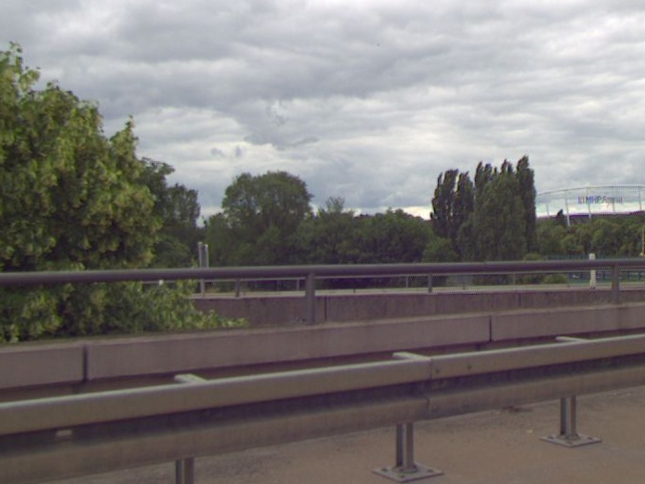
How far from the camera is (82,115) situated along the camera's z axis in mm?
8822

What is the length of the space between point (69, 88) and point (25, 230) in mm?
1627

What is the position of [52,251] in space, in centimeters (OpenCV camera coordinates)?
(-231, 7, 860)

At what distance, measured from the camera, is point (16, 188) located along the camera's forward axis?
8.33 m

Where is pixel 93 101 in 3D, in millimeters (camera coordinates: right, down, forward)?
(-2071, -1233, 9005)

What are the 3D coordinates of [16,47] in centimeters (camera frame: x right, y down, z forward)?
(-269, -165, 877)

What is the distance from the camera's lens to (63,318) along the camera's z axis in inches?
341

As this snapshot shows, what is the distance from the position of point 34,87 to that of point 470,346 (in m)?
4.94

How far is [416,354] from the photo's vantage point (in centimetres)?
667

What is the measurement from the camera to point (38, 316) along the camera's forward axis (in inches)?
311

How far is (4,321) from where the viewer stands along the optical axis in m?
7.93

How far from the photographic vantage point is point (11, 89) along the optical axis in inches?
374

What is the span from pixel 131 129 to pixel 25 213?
1150 millimetres

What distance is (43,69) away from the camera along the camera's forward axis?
8829 millimetres

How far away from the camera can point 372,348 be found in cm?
627
